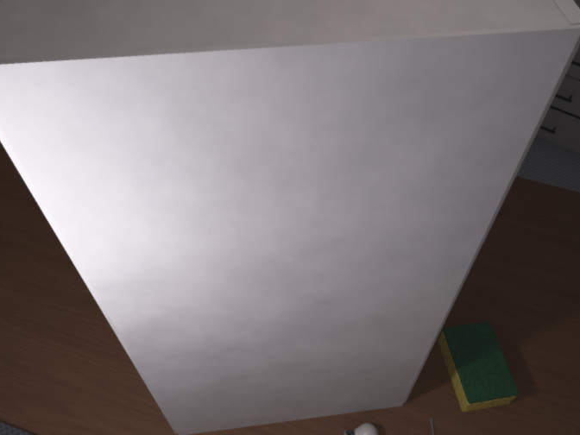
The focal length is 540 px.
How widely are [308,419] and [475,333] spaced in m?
0.273

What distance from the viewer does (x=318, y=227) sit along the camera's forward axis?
0.401 meters

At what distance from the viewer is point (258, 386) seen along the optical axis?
63.9cm

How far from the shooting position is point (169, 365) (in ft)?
1.844

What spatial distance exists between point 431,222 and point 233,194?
0.156 meters

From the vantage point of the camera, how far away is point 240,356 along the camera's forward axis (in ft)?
1.853

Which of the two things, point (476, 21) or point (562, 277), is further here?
point (562, 277)

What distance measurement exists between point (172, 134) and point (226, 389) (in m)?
0.407

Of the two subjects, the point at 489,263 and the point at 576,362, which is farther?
the point at 489,263

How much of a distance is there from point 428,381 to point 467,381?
6.2 cm

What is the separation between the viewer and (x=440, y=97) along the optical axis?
31.2 centimetres

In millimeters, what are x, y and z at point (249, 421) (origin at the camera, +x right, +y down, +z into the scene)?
(-55, 277, 738)

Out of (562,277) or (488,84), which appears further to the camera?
(562,277)

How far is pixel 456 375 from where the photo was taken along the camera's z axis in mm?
767

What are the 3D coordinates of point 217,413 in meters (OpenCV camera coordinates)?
(-0.093, 0.251, 0.697)

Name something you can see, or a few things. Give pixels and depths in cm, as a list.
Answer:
- sponge (476, 366): 76.1 cm

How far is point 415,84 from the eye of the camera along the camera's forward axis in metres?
0.302

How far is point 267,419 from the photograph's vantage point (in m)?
0.742
